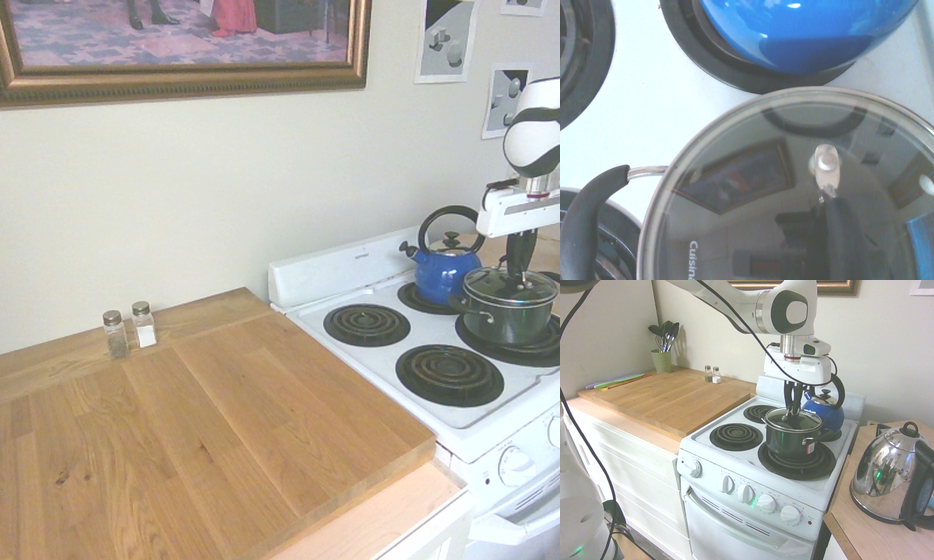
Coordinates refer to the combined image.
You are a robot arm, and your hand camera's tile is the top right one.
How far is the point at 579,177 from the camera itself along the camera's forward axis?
0.284m

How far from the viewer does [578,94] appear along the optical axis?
11.25 inches

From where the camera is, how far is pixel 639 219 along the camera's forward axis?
0.287 m

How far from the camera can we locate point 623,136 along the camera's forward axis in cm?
28.7

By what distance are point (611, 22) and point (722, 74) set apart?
0.099 m

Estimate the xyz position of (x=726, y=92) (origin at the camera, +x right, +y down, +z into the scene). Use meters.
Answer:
(-0.017, -0.037, 0.294)

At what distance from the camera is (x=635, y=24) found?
292 millimetres

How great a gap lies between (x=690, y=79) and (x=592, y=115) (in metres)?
0.083

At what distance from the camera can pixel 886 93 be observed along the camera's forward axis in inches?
11.91

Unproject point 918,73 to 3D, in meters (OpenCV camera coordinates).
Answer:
(0.145, -0.054, 0.305)

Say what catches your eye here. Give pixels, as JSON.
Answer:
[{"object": "metal bracket", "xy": [828, 164]}]

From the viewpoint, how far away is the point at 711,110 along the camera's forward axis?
29.3 cm

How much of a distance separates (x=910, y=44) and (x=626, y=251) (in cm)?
28.8

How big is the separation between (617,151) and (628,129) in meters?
0.020

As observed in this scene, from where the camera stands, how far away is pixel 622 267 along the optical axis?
0.276 meters
